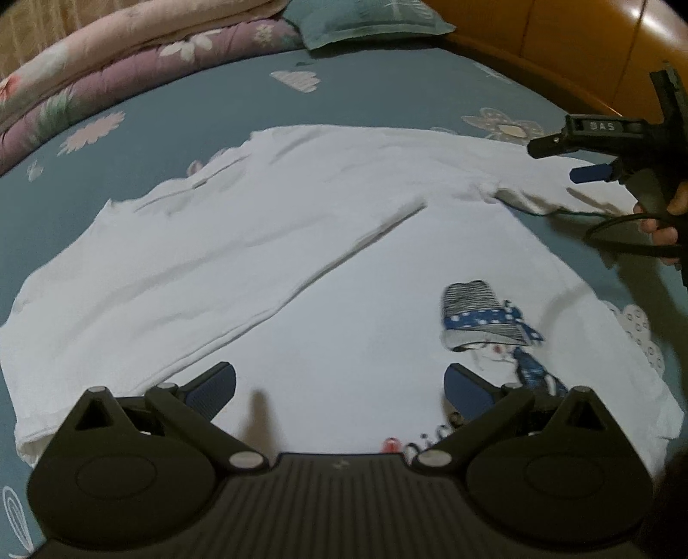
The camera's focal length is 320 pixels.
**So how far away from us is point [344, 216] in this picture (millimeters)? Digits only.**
259

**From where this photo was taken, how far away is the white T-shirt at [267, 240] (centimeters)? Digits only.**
24.2

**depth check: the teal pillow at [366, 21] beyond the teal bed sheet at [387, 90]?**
Yep.

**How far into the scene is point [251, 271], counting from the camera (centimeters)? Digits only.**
22.5

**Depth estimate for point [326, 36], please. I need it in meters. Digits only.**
0.534

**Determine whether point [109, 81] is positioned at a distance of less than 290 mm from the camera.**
Nope.

